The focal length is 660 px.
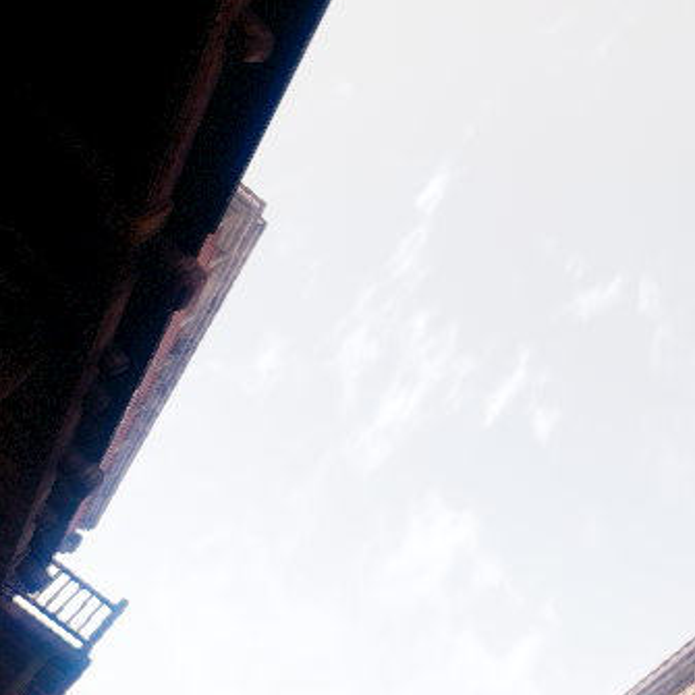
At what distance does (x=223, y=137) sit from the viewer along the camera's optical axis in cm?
291

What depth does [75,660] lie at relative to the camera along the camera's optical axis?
364 inches

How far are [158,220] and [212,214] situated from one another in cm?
24

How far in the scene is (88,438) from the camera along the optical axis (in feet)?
14.4

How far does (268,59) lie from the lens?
2666 mm

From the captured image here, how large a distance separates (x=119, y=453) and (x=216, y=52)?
18706mm

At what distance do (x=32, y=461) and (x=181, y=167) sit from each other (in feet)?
7.98

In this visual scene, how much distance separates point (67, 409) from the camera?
3.80m

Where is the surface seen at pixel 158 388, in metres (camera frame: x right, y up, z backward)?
(-5.04, -1.24, -17.48)

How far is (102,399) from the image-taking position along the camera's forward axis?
394 centimetres

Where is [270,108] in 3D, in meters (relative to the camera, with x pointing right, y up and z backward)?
(-0.30, 0.87, -2.73)

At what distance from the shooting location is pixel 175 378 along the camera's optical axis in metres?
17.4

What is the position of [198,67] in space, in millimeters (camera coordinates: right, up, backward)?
(-522, 923, -2472)

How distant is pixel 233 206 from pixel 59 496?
8.68m

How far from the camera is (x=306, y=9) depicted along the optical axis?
2.52 metres

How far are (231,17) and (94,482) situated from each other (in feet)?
10.1

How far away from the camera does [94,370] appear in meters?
3.73
